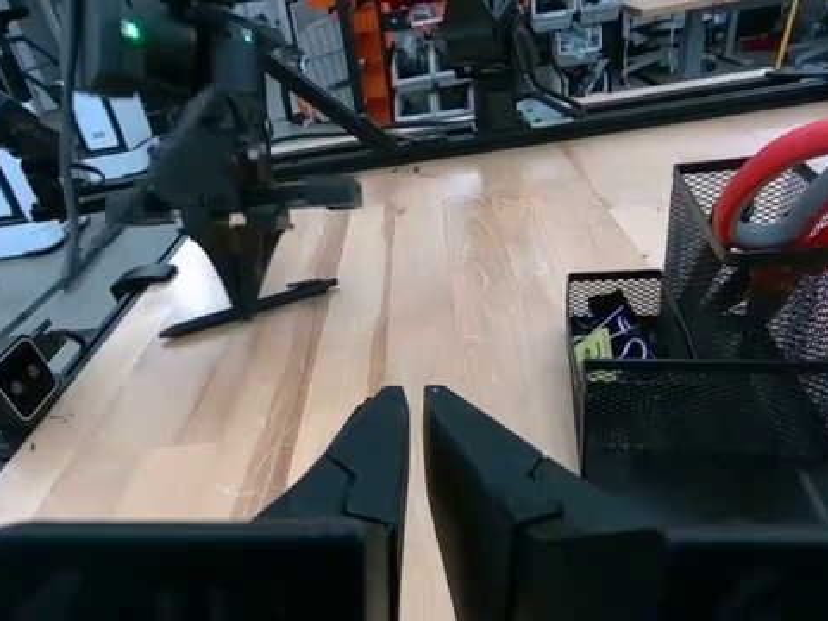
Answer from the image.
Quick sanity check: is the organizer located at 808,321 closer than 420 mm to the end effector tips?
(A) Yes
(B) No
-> A
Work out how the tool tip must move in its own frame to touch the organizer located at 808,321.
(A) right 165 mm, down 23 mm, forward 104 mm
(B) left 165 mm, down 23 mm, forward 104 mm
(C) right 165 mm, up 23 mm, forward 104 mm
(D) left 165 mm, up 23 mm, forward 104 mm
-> A
